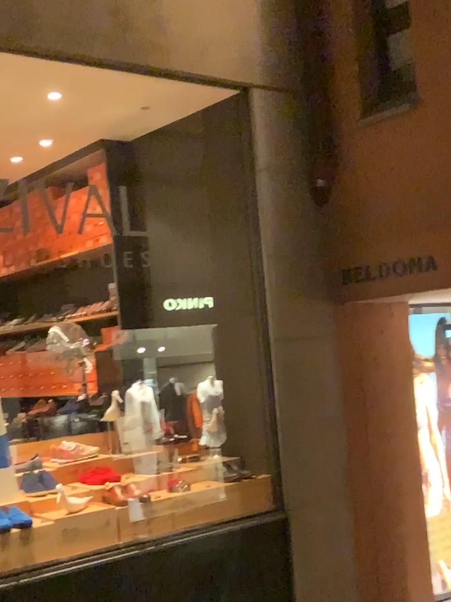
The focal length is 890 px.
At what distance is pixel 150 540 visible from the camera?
4.66 metres

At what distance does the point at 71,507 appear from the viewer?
4537 millimetres

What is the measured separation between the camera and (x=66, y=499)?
4603 mm

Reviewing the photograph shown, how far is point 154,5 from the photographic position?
492 cm

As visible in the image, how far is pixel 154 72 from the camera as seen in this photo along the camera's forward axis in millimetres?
4834

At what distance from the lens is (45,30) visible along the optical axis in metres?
4.50

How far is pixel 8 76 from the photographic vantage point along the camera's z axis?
4636mm

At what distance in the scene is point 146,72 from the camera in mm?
4808
